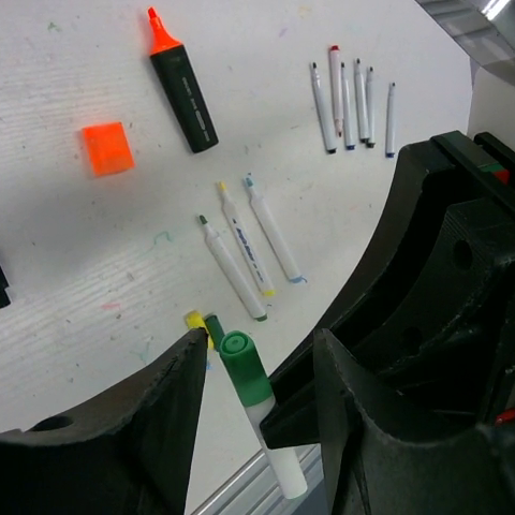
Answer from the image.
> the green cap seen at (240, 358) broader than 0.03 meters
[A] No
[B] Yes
[A]
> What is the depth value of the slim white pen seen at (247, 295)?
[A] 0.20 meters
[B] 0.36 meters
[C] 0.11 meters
[B]
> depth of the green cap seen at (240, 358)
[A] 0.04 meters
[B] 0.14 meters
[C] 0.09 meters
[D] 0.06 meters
[B]
